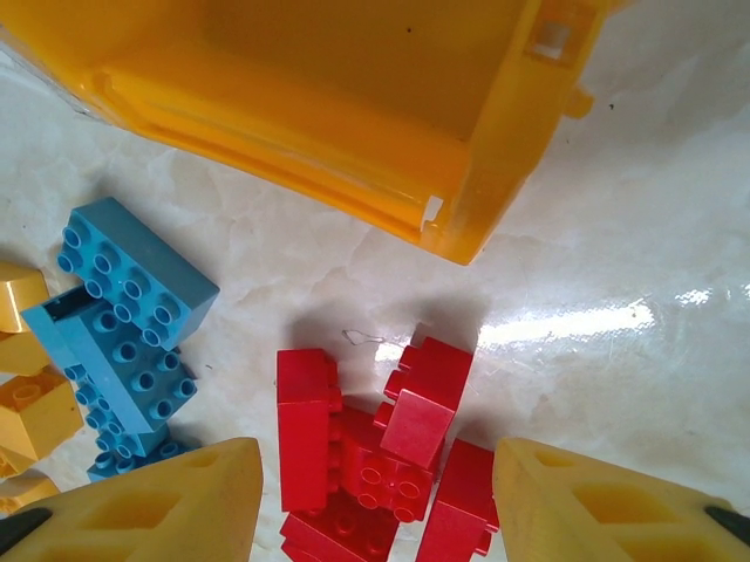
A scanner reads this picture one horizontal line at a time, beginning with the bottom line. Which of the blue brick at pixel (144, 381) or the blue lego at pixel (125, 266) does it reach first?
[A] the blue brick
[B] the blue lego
[A]
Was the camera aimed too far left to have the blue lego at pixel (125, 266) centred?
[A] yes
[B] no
[B]
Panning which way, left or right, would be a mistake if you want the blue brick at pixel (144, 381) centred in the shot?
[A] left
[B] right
[B]
